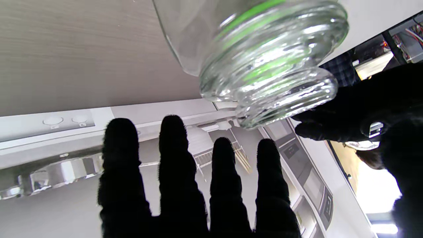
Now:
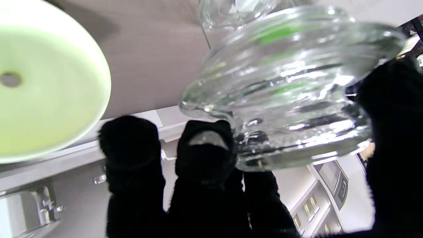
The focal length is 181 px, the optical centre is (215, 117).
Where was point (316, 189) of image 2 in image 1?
[301, 206]
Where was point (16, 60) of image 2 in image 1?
out of view
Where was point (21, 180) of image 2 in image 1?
out of view
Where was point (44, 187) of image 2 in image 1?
out of view
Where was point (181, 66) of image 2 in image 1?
[134, 38]
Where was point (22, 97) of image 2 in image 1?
out of view
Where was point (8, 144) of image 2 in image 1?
out of view
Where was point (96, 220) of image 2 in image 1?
out of view
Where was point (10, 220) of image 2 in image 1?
out of view
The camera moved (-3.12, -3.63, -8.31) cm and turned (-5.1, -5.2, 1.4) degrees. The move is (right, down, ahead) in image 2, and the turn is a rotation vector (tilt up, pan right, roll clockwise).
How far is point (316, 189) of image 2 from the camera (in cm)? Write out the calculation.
Same point in image 1: (301, 206)
Lens distortion: small
With the camera's turn undone = (301, 206) rotated by (5.1, 5.2, -1.4) degrees = (320, 188)
Disparity in x = 320 - 316 = 4 px, too small to triangulate
Estimated depth: about 74.8 cm
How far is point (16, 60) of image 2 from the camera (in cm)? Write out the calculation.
Same point in image 1: out of view, so can't triangulate
Estimated depth: about 15.9 cm
